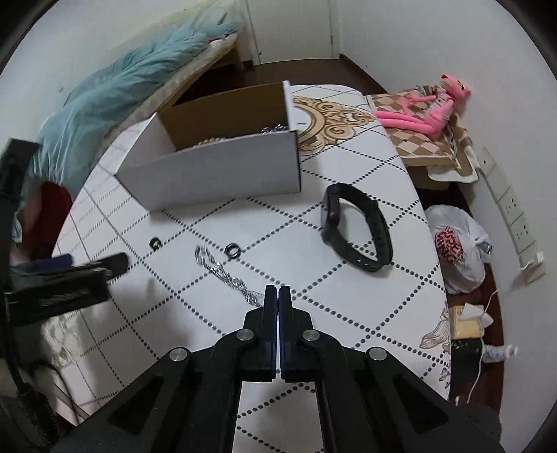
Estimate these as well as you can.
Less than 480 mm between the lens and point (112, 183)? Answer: Yes
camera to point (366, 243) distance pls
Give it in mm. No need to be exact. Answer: 170 mm
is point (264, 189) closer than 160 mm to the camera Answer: No
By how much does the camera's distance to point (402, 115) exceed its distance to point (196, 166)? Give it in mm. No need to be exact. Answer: 422 mm
